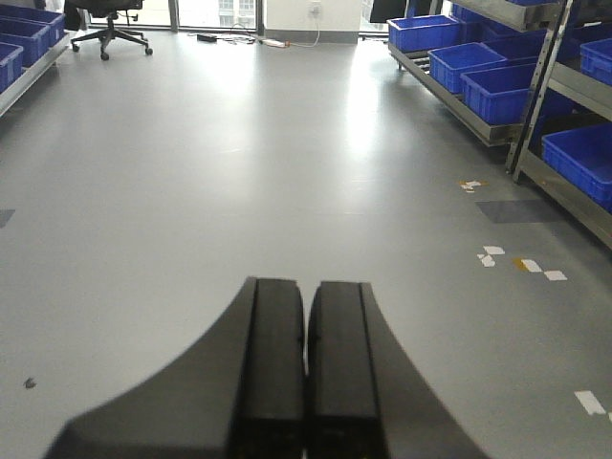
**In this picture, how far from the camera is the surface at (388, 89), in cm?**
Roughly 328.2 cm.

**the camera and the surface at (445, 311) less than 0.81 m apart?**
No.

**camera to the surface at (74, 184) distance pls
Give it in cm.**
204.2 cm.

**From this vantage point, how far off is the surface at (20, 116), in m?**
Somewhere near 2.672 m.

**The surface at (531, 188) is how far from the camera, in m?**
Its depth is about 2.162 m.

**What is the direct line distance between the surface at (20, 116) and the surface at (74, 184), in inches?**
I'd say 37.7 in.

